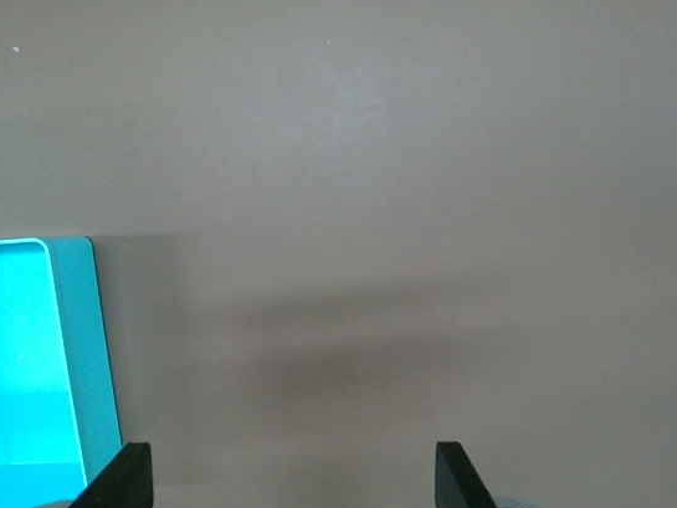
From where the picture was taken, the surface at [304, 472] is about 61.9 centimeters away.
In terms of distance to the camera, between the surface at [547, 468] and the surface at [62, 35] the larger belongs to the surface at [547, 468].
The camera depth at the surface at [205, 119] is 54.6 centimeters.
The estimated depth of the surface at [104, 506] from the camera is 11.4 centimeters.
The camera depth at the surface at [590, 92] is 53.9 centimeters.
The distance separating the surface at [547, 468] and the surface at [304, 472] is roughly 31.4 centimeters.
